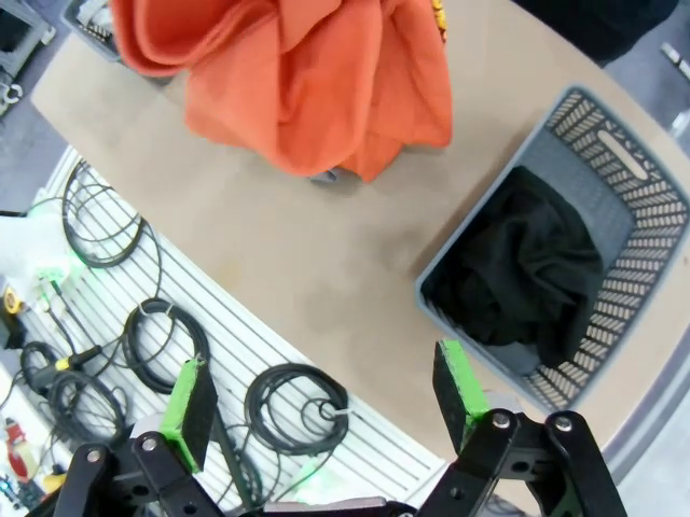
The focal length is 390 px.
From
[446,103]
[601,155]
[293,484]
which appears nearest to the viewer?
[446,103]

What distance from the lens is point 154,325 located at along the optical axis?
671 millimetres

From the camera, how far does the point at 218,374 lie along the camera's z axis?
2.183 feet

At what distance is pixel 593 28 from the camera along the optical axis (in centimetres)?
45.6

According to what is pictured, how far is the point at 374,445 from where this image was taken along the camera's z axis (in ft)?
2.086

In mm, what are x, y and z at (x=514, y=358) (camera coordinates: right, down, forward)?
(218, 115, 464)

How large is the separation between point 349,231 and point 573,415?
1.345 ft

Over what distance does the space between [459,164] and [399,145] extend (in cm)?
8.2

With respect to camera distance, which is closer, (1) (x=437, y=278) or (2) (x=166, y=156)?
(1) (x=437, y=278)

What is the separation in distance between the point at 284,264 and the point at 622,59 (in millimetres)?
1731

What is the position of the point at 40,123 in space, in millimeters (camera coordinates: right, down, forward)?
(-1581, -757, 1496)

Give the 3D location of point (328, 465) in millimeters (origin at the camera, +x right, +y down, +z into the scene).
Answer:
(-29, 353, 644)

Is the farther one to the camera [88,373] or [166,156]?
[88,373]

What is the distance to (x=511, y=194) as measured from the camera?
36.6 centimetres

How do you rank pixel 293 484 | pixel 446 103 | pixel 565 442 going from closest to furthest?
pixel 565 442 < pixel 446 103 < pixel 293 484

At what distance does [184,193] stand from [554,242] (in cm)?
46.9

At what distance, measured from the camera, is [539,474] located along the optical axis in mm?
91

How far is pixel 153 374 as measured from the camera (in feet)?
2.192

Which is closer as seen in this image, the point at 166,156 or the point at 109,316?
the point at 166,156

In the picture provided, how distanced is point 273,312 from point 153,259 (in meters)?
0.324

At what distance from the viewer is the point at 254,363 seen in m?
0.658

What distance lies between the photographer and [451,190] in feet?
1.552

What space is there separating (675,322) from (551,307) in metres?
0.305
